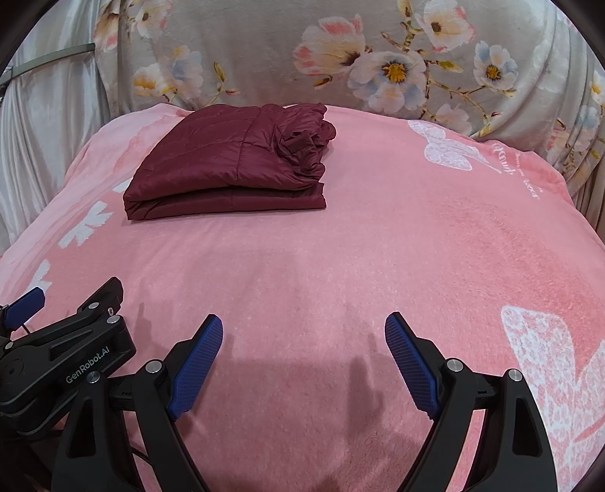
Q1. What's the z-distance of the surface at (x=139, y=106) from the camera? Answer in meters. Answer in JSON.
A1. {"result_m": 0.567}

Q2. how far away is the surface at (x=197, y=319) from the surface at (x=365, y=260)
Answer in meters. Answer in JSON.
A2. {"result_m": 0.141}

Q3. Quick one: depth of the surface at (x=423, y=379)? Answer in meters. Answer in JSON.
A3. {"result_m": 0.066}

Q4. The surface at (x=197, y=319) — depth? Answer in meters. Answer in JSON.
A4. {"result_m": 0.153}

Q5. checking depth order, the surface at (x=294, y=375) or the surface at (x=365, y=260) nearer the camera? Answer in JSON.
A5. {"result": "surface at (x=294, y=375)"}

